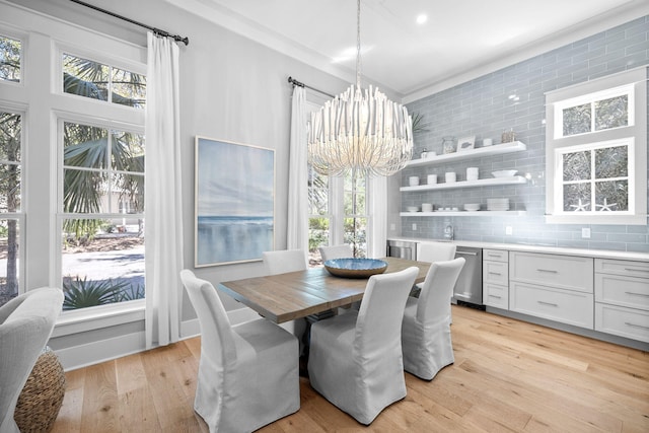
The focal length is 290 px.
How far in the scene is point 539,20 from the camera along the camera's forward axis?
3229mm

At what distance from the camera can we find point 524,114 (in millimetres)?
3822

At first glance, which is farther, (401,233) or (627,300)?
(401,233)

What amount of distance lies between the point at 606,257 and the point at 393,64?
3.36 meters

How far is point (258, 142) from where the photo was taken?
11.3ft

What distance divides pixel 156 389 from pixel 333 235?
9.12 ft

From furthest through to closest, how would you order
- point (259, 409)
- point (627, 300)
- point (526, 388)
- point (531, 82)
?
point (531, 82) > point (627, 300) > point (526, 388) > point (259, 409)

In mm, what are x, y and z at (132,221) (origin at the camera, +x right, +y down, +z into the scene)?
(-1800, 47, 2758)

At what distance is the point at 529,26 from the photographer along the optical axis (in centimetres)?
333

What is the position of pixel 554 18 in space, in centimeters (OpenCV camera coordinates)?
(249, -215, 319)

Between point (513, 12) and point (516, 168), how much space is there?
1791 millimetres

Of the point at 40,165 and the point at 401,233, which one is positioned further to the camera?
the point at 401,233

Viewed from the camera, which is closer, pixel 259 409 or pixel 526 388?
pixel 259 409

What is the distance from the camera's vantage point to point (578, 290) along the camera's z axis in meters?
3.00

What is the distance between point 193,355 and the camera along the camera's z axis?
259 centimetres

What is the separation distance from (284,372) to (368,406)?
1.73 ft

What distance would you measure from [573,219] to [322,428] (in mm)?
3517

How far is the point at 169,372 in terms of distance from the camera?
2309 mm

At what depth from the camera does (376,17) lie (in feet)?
10.3

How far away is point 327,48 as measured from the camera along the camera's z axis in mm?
3768

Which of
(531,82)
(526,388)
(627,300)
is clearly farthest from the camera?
(531,82)

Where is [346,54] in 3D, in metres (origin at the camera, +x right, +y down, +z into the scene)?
(0.29, -2.16, 3.93)

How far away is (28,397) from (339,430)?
5.43 ft
